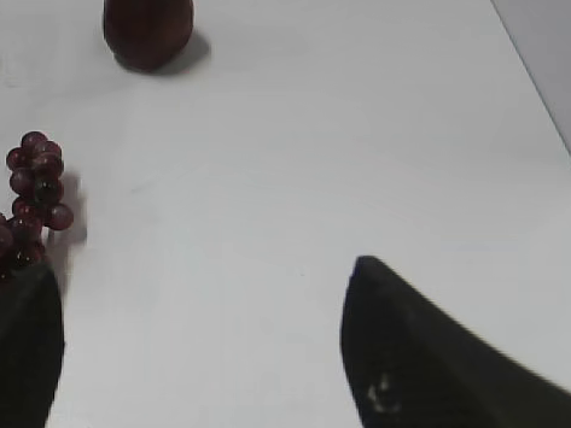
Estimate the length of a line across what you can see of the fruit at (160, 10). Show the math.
Actual span ~ 7.1 cm
Opposite edges: (104, 10), (192, 10)
Span in the image = 192 - 104 = 88 px
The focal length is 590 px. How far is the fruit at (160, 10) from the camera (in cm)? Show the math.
Distance from the camera = focal length * actual span / span in the image = 590 * 7.1 / 88 = 47.6 cm
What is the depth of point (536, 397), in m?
0.075
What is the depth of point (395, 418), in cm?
9.9
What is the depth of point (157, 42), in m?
0.475
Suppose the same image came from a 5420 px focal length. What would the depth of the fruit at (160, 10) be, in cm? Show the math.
Distance from the camera = focal length * actual span / span in the image = 5420 * 7.1 / 88 = 437.3 cm
